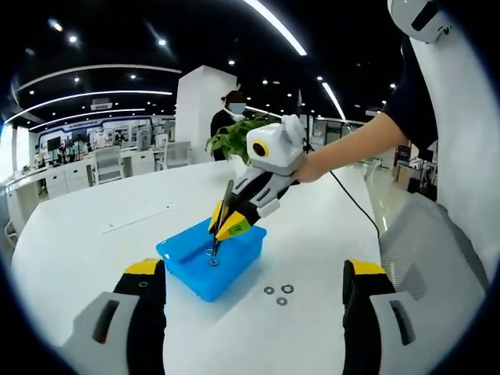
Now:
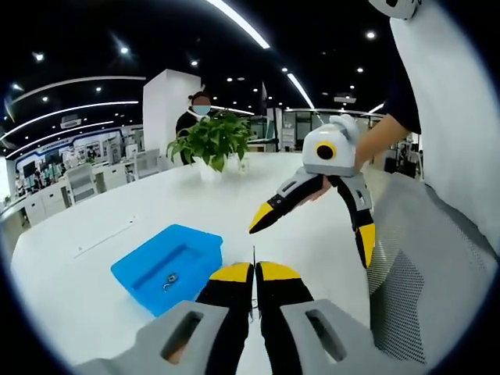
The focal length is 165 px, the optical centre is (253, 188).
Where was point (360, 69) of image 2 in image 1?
[393, 85]
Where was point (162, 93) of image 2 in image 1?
[197, 88]
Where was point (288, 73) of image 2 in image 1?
[323, 81]
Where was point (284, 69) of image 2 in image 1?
[319, 78]
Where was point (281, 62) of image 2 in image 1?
[317, 71]
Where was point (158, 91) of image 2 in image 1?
[194, 85]
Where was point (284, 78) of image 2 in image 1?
[319, 86]
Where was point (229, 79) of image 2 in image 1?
[264, 81]
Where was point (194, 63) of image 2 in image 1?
[232, 62]
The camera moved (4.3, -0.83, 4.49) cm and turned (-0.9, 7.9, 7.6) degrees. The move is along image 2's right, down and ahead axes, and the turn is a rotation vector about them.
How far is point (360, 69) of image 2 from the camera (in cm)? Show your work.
Same point in image 1: (393, 85)
Lens distortion: too large to triangulate
Depth ≈ 260.8 cm
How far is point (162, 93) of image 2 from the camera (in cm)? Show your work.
Same point in image 1: (197, 88)
Lens distortion: too large to triangulate
Depth ≈ 250.8 cm
